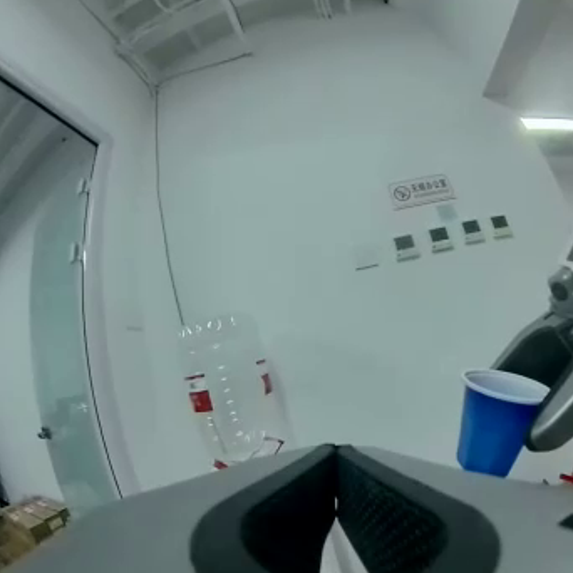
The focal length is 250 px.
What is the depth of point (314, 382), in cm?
89.7
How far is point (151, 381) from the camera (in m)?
0.96
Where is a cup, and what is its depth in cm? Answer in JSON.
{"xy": [501, 423], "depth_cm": 15.0}
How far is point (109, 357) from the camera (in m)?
0.79
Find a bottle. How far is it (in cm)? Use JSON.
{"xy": [225, 391], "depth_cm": 65.0}
